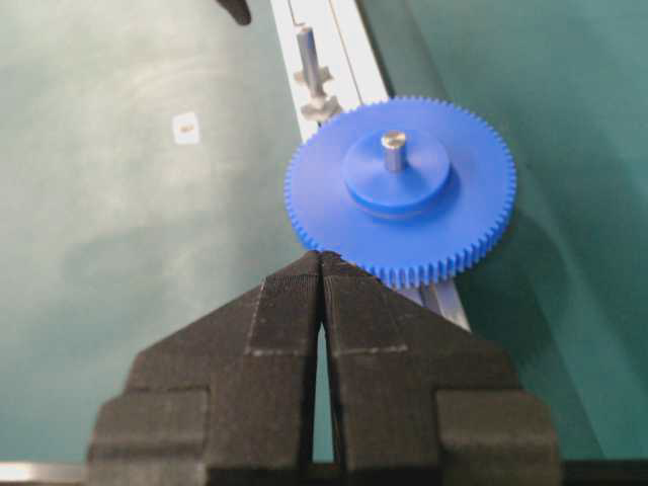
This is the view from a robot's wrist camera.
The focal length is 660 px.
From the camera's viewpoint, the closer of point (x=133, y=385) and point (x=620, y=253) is point (x=133, y=385).
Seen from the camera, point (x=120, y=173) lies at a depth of 44.4 cm.
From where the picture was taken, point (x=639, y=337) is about 32.4 cm away.
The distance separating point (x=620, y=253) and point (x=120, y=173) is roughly 31.4 cm.
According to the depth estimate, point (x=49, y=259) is 41.0 cm from the camera.
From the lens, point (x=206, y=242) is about 39.9 cm away.
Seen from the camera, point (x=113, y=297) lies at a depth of 38.6 cm.
